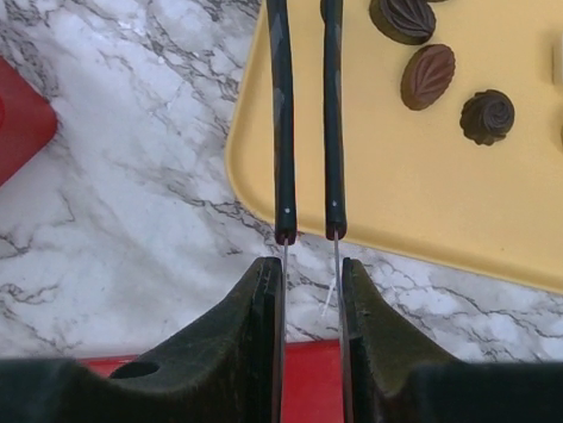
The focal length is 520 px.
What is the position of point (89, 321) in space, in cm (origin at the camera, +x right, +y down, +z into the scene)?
(-9.9, 5.7, 28.0)

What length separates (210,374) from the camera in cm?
6.7

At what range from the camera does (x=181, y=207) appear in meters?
0.28

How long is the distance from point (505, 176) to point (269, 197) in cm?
13.1

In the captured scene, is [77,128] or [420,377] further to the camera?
[77,128]

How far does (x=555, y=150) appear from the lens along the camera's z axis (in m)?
0.28

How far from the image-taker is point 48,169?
10.74 inches

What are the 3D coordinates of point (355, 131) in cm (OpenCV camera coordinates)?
(4.0, -4.2, 27.2)

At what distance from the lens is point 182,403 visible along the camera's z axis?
4.5cm

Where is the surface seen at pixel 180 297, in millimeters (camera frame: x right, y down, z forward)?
(-52, 45, 280)

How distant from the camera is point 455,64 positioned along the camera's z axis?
10.14 inches

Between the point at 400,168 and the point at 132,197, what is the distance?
141 mm

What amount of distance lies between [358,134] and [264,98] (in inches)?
2.07

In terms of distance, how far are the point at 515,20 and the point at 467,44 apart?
0.03 meters

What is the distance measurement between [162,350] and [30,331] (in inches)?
8.95

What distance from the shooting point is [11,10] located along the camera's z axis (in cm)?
26.5

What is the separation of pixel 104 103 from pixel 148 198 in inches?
2.08

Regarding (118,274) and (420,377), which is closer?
(420,377)

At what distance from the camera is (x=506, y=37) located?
0.27 meters

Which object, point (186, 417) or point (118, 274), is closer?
point (186, 417)

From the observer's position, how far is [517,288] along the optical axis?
0.28m
